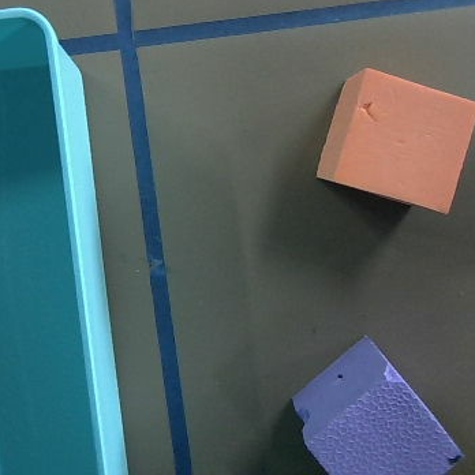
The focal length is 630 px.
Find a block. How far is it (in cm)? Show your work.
Position in the image: (399, 133)
Opposite edges: (333, 119), (462, 158)
Apparent size = sqrt((462 - 333)^2 + (158 - 119)^2) = 135 px
Real size: about 7.2 cm
Depth = focal length * real size / apparent size = 630 * 7.2 / 135 = 33.6 cm
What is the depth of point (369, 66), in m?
0.383
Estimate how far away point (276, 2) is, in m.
0.380
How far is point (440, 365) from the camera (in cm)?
38.7
